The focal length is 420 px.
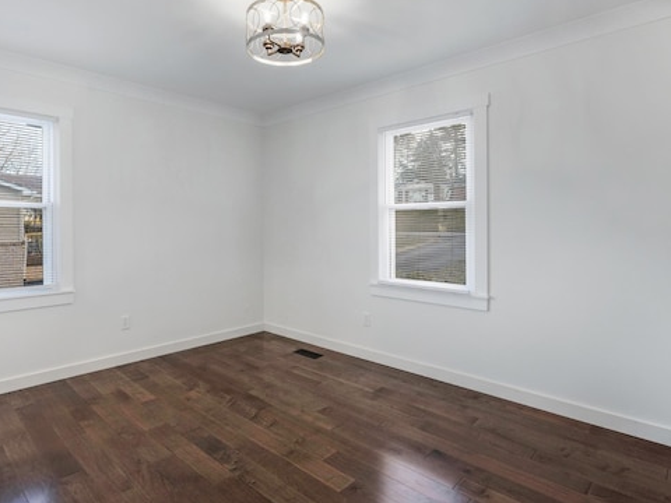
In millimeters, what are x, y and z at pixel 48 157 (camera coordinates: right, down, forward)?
(-2458, -806, 3367)

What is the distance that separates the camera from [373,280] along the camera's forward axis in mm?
4130

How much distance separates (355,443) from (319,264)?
224cm

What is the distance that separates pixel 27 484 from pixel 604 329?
139 inches

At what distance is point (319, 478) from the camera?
7.46 feet

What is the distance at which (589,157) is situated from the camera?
2950 millimetres

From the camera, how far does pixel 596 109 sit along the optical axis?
9.54 ft

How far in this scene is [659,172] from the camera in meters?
2.74

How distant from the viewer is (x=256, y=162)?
198 inches

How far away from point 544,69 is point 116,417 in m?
3.87

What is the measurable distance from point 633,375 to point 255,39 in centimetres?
310

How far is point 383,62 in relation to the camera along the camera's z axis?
3.47 meters

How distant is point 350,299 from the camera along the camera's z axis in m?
4.36

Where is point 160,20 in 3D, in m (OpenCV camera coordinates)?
(-1.15, -1.51, 2.61)

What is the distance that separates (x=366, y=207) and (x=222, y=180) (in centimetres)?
170

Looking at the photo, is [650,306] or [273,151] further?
[273,151]

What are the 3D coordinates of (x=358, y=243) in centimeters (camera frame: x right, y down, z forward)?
(21, -8, 425)

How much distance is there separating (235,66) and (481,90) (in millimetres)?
2007

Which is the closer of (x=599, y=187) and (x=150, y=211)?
(x=599, y=187)

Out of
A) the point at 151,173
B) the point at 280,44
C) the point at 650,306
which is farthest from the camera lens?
the point at 151,173

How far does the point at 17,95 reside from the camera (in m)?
3.10

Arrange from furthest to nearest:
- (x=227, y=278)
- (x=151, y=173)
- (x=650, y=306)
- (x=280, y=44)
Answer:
(x=227, y=278)
(x=151, y=173)
(x=650, y=306)
(x=280, y=44)
